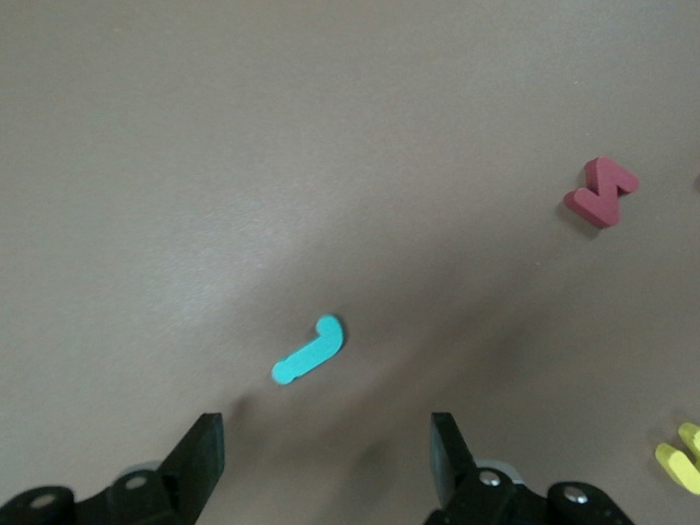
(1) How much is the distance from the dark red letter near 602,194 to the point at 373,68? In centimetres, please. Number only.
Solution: 11.4
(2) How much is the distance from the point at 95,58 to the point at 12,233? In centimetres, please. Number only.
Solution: 7.9
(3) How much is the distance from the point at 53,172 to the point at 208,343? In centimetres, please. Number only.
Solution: 9.4
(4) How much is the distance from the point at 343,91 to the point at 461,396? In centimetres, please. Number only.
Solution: 14.0
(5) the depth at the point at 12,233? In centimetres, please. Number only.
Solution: 17.0
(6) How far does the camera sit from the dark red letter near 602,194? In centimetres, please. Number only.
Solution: 18.5
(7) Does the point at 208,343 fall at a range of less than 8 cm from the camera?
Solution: no
